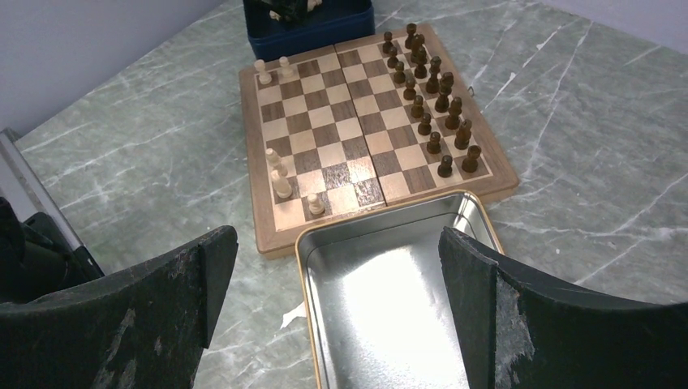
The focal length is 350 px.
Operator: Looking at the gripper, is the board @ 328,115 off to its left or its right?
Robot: left
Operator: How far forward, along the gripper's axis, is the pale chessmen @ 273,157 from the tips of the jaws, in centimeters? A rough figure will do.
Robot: 19 centimeters
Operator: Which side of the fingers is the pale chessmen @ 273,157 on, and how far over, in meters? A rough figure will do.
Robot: left: 0.08 meters
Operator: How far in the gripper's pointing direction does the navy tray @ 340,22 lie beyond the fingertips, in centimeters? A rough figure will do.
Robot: 42 centimeters
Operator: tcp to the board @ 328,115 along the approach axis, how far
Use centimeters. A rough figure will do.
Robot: 28 centimeters
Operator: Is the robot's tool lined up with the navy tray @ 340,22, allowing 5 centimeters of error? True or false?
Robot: false
